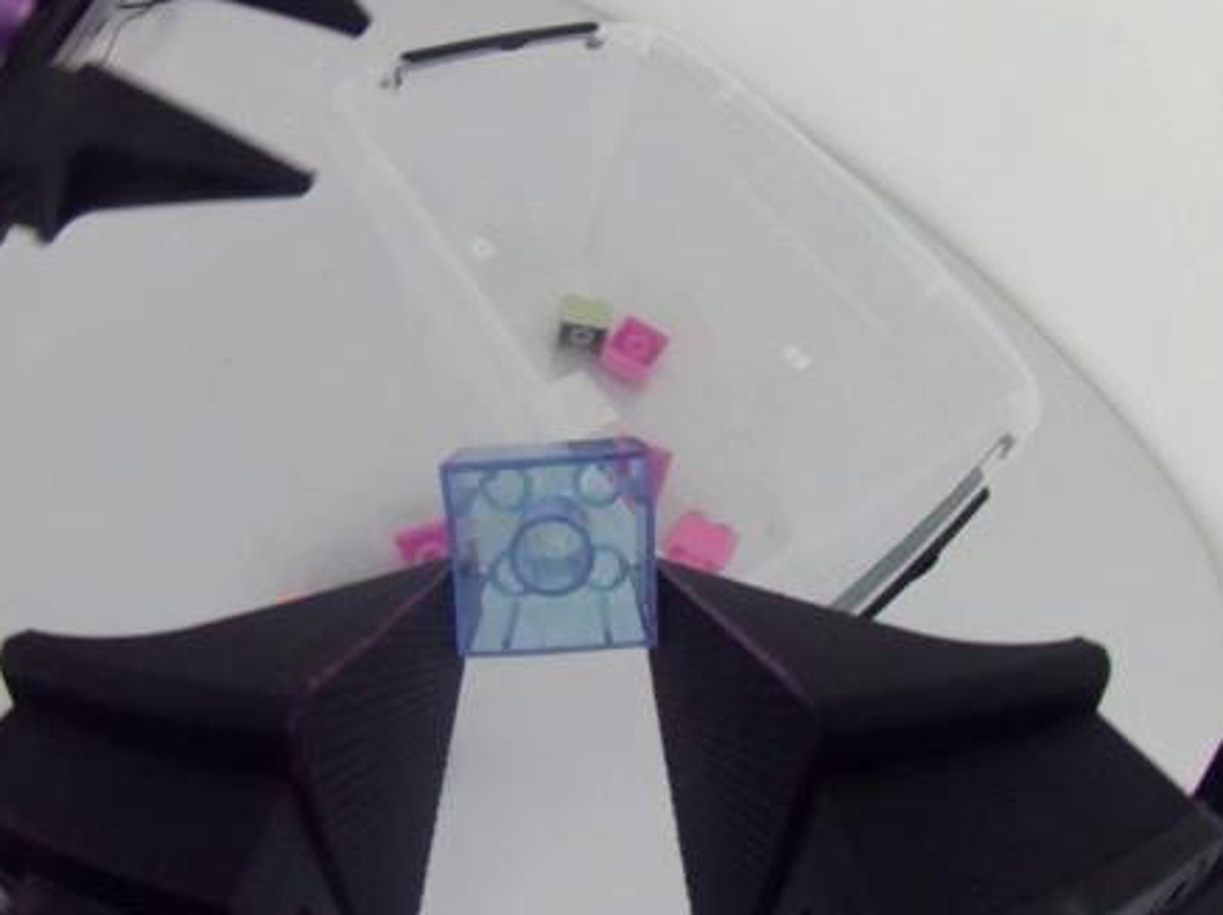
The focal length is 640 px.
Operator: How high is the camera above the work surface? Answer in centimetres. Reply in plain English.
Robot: It's 32.2 centimeters up.
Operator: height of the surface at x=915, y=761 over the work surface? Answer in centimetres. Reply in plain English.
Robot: It's 27.9 centimeters up.
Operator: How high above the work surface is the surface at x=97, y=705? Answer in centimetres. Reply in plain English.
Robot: Its height is 27.6 centimeters.
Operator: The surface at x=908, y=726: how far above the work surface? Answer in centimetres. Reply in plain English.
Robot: It's 28.2 centimeters up.
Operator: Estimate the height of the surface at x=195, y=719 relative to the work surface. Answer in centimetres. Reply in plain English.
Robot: It's 27.7 centimeters up.
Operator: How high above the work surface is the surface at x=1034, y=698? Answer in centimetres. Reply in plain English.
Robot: Its height is 28.4 centimeters.
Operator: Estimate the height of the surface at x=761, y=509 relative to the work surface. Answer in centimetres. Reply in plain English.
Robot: It's 0.0 centimeters up.
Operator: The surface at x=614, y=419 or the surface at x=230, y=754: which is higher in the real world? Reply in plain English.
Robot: It's the surface at x=230, y=754.
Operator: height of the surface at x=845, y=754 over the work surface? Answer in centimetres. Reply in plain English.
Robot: It's 27.9 centimeters up.
